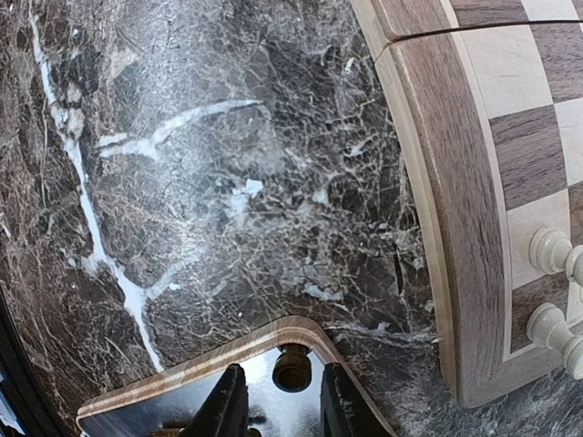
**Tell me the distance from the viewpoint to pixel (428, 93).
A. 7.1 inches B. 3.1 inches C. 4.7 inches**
B

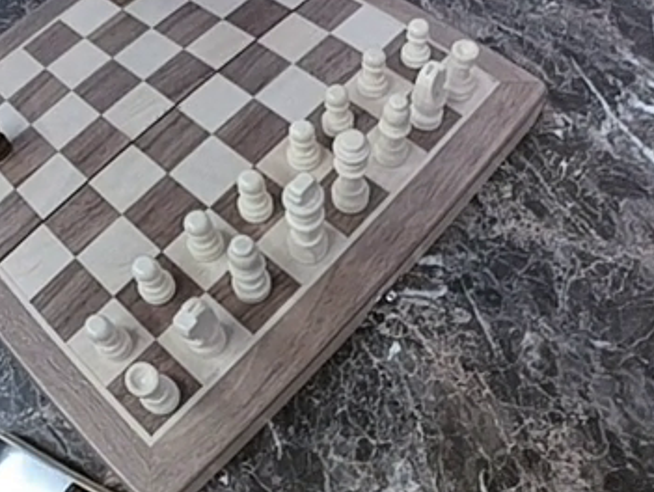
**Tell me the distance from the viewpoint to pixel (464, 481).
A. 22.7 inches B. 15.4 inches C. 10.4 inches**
C

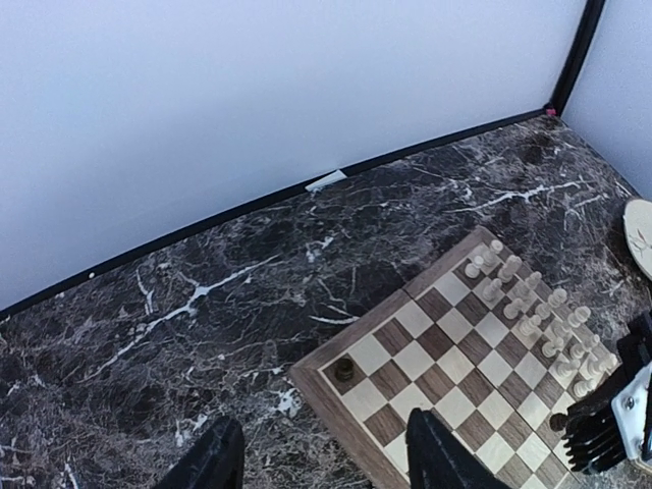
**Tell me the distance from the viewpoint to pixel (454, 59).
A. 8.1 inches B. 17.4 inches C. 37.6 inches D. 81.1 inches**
B

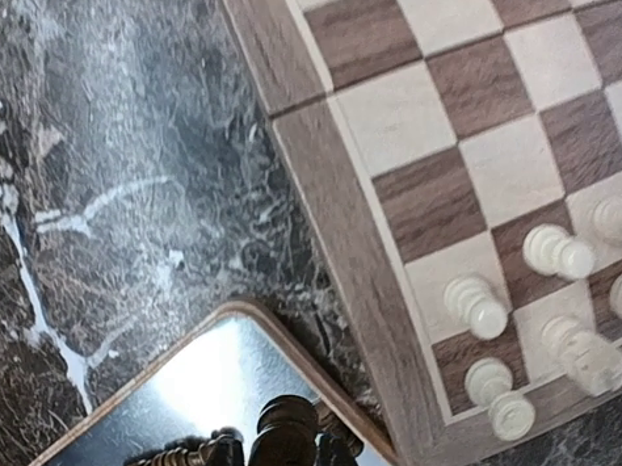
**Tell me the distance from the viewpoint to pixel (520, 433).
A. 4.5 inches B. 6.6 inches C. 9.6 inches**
A

